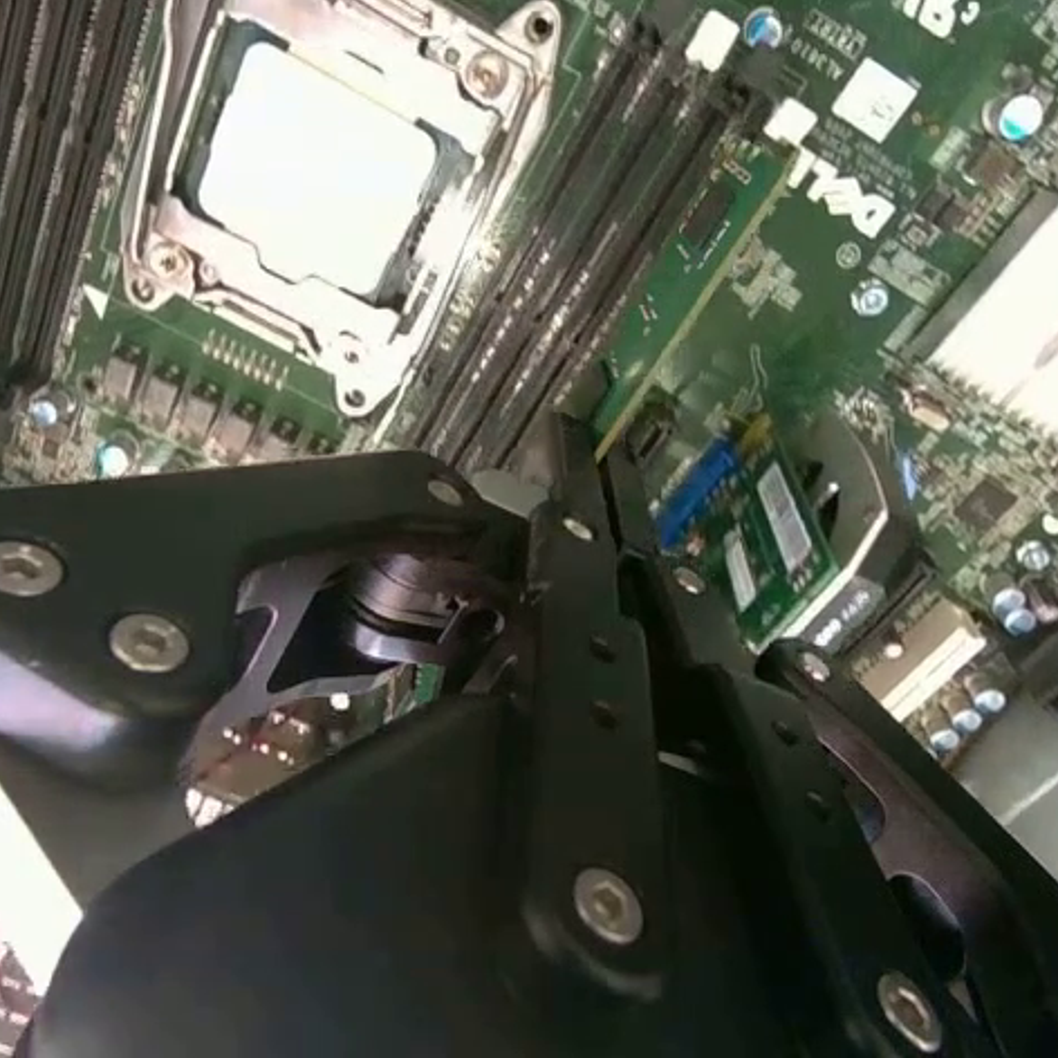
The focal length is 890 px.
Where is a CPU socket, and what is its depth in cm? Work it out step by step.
Location: (341, 137)
Edge pixels: (137, 142), (493, 217)
Apparent size = √((493 - 137)² + (217 - 142)²) = 364 px
Real size ≈ 7.9 cm
Depth = focal length · real size / apparent size = 890 · 7.9 / 364 = 19.3 cm
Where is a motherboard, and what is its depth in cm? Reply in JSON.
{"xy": [859, 252], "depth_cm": 19.7}
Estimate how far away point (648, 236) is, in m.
0.20
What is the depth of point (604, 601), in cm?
10.8
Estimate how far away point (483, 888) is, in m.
0.07
